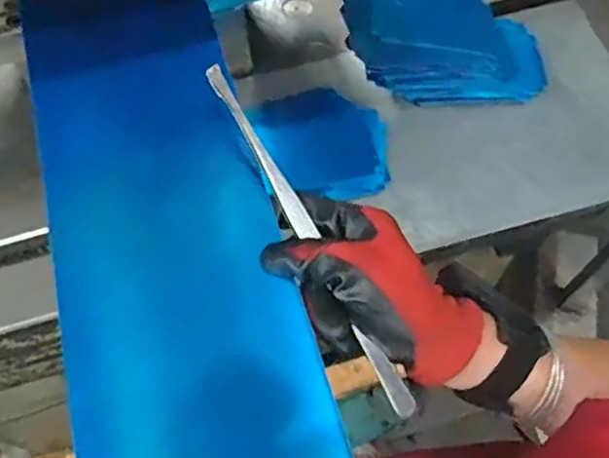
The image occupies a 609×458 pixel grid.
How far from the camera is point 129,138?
1.477 feet

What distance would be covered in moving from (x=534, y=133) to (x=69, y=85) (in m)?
0.451

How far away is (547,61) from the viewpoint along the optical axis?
0.689 meters

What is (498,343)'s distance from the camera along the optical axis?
374 mm

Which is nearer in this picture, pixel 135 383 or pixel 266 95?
pixel 135 383

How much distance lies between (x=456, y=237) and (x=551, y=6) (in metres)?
0.310

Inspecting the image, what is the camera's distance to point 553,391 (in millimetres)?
386

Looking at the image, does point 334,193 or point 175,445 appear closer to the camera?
point 175,445

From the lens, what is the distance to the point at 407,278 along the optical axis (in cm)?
37.0

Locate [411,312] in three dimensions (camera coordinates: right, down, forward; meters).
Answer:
(0.060, 0.047, 0.356)

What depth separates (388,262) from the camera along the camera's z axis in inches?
14.49

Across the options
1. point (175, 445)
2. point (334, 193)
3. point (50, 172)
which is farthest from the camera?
point (334, 193)

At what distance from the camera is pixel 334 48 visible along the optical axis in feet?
2.341

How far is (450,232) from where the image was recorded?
611 millimetres

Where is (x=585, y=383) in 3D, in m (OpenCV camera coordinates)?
(0.172, 0.095, 0.386)

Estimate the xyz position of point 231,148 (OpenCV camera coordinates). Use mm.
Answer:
(-53, -58, 451)

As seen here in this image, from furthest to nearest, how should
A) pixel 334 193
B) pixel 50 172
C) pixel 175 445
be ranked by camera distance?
pixel 334 193 → pixel 50 172 → pixel 175 445

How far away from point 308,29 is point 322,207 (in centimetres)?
39.5

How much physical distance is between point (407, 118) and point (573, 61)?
0.205 meters

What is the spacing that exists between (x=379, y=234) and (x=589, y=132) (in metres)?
0.381

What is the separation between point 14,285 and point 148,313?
0.934ft

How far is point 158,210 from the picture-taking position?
1.412ft

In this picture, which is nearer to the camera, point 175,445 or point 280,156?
point 175,445
